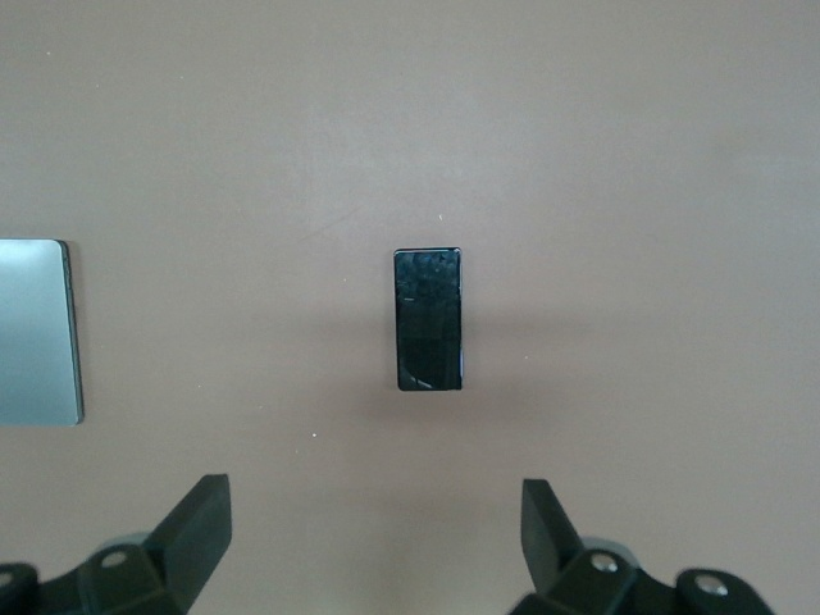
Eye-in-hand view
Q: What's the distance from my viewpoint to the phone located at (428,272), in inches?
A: 21.0 inches
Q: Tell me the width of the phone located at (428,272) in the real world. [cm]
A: 7.0 centimeters
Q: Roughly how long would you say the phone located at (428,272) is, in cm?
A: 15.5 centimeters
